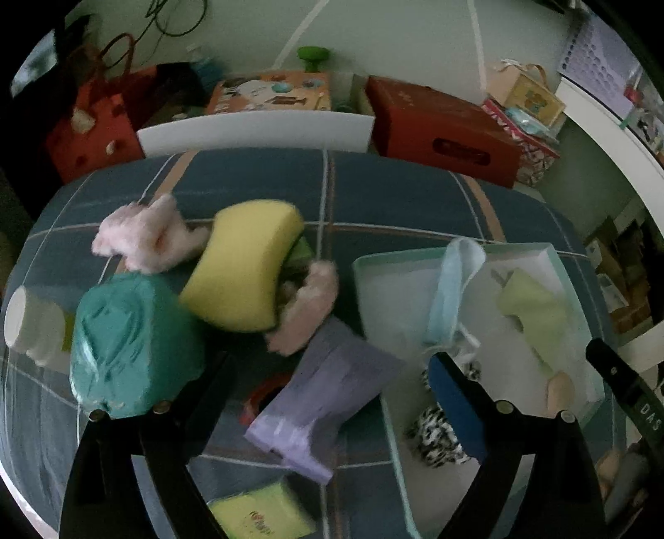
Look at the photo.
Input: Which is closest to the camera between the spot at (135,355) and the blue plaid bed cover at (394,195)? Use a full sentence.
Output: The spot at (135,355) and the blue plaid bed cover at (394,195) differ in depth, and the closer of them is the spot at (135,355).
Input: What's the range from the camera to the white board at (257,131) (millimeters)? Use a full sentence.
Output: Seen from the camera, the white board at (257,131) lies at a depth of 330 mm.
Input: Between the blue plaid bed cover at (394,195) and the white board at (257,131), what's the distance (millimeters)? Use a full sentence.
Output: Between the blue plaid bed cover at (394,195) and the white board at (257,131), the distance is 232 mm.
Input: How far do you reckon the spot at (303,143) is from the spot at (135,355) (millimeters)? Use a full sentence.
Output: Taking depth into account, the spot at (303,143) and the spot at (135,355) are 370 mm apart.
